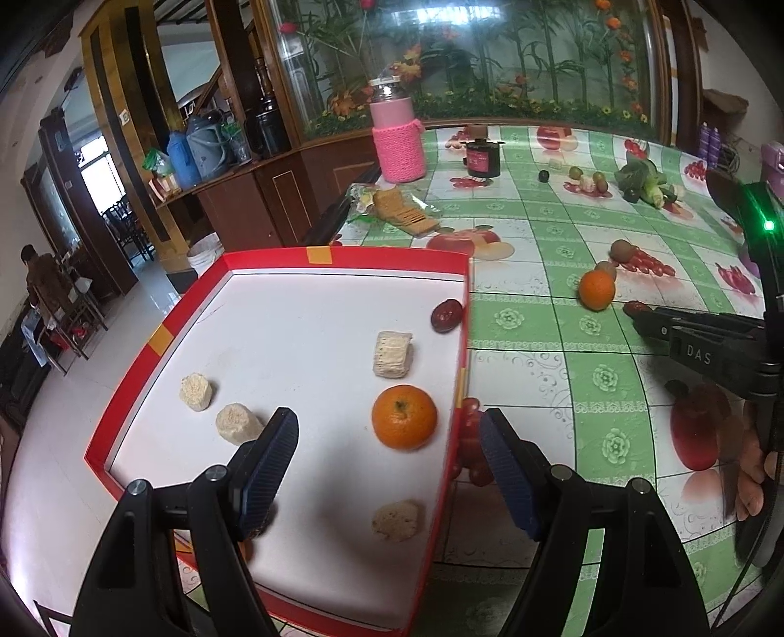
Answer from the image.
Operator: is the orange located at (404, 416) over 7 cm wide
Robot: no
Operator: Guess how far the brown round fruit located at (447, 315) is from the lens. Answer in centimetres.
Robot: about 20.5 cm
